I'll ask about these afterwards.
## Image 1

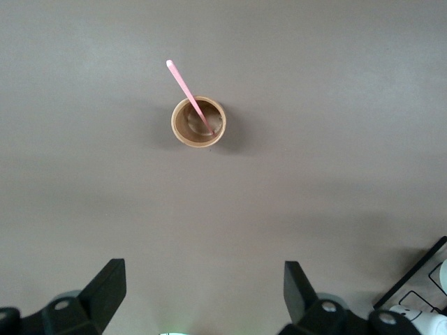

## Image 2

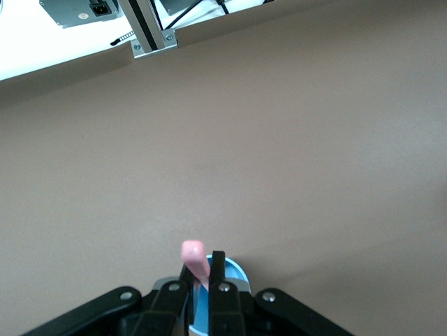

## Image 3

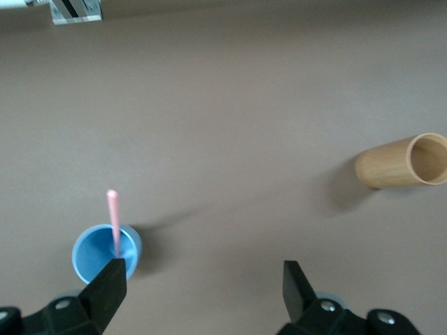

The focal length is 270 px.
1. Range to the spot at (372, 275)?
Around 500 mm
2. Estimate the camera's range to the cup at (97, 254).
Around 405 mm
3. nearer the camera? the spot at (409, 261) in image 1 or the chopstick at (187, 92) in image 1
The chopstick at (187, 92) in image 1
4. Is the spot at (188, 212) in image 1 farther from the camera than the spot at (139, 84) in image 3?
Yep
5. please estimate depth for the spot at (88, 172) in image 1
Around 571 mm
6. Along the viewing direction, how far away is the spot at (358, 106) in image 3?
Around 533 mm
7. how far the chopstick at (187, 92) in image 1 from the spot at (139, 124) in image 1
Around 204 mm
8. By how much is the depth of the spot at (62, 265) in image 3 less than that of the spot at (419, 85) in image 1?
73 mm
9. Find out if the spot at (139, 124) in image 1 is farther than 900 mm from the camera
Nope
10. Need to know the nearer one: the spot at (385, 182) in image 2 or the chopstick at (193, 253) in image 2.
The chopstick at (193, 253) in image 2
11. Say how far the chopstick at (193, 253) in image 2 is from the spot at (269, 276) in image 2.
Around 292 mm
